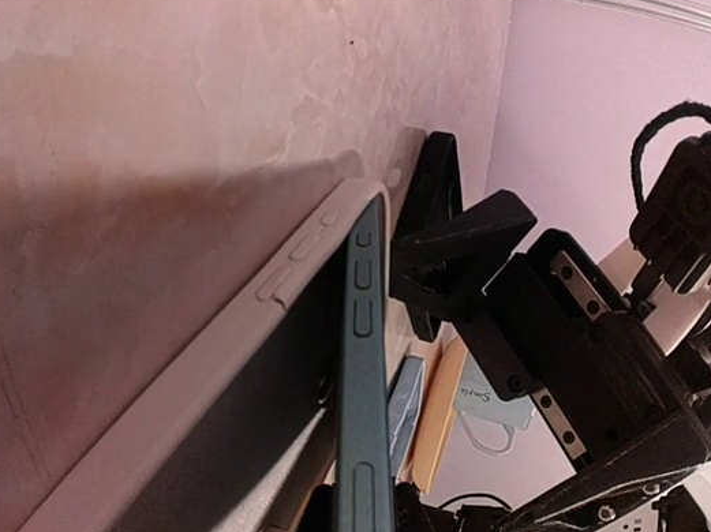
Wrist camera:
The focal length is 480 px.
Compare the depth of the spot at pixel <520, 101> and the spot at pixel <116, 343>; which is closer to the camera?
The spot at pixel <116, 343>

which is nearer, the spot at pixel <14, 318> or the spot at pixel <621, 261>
The spot at pixel <14, 318>

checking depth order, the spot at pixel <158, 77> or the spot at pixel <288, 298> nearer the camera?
The spot at pixel <158, 77>

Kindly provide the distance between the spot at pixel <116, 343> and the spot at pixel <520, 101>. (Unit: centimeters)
Approx. 71.6 cm

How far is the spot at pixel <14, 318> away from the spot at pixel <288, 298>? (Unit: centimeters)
Approx. 5.3 cm

